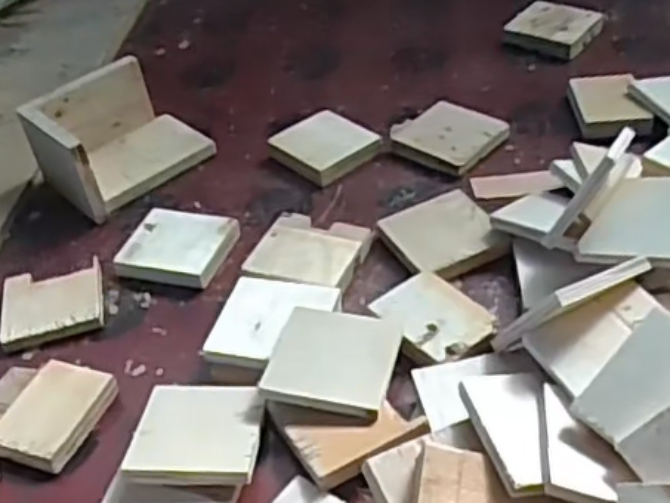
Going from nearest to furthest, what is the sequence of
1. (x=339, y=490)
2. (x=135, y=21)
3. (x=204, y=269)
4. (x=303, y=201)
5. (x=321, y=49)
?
(x=339, y=490) → (x=204, y=269) → (x=303, y=201) → (x=321, y=49) → (x=135, y=21)

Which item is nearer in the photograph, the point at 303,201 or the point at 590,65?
the point at 303,201

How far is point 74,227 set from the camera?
866 mm

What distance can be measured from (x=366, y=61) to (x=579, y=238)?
0.449 metres

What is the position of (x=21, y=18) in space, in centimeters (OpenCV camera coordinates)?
(-44.6, -33.2, 124.3)

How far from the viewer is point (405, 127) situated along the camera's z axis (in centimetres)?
89.6

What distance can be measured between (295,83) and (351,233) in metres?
0.308

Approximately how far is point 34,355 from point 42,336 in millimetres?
17

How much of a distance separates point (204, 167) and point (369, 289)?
261 mm

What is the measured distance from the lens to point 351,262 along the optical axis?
0.755 m

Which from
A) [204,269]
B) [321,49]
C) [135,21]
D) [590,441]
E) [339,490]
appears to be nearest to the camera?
[590,441]

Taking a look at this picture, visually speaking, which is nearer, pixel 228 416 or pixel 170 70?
pixel 228 416

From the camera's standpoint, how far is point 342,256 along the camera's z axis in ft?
2.479

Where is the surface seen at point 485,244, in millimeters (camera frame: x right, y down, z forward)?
(129, -6, 748)

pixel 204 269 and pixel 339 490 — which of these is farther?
pixel 204 269

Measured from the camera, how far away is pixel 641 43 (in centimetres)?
100.6

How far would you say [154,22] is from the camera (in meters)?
1.199

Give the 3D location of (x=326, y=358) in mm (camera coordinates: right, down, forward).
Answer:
(-7, 79, 647)

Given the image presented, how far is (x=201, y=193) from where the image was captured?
0.882 metres

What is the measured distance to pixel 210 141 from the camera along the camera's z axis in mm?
933

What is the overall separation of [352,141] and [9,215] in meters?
0.354

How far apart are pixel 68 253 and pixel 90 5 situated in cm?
57.8

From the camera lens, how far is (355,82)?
1008 millimetres
